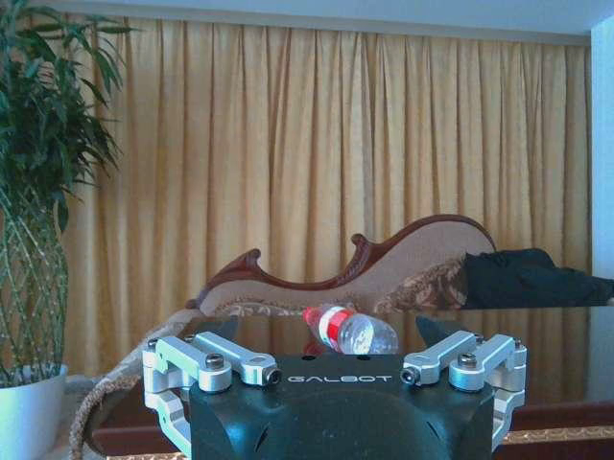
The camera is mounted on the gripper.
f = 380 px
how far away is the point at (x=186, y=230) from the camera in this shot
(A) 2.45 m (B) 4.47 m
(A)
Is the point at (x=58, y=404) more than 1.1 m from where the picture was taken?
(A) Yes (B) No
(A)
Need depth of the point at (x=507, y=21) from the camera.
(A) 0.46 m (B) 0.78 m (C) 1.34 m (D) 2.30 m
(D)
